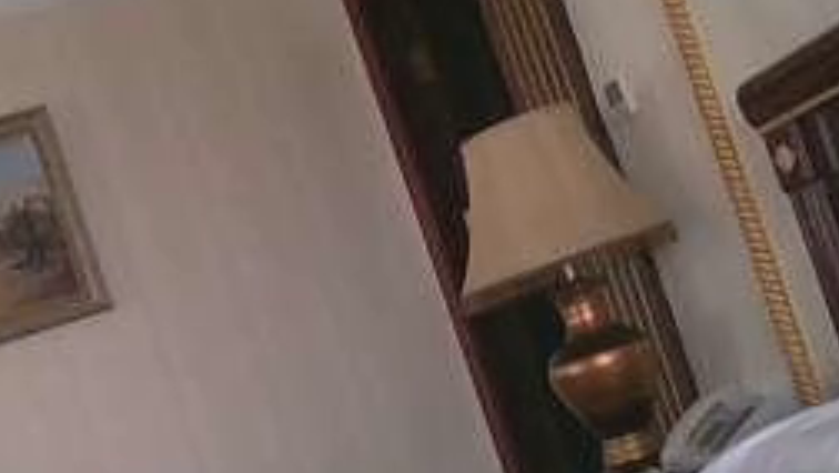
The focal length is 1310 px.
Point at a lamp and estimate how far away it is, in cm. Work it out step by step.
Position in the image: (551, 204)
Endpoints: (567, 104), (567, 408)
Apparent size = 408 - 104 = 304 px
Real size ≈ 57.7 cm
Depth = focal length * real size / apparent size = 1310 * 57.7 / 304 = 248.6 cm
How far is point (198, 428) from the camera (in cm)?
363.5
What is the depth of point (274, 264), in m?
3.711
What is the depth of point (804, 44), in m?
2.019
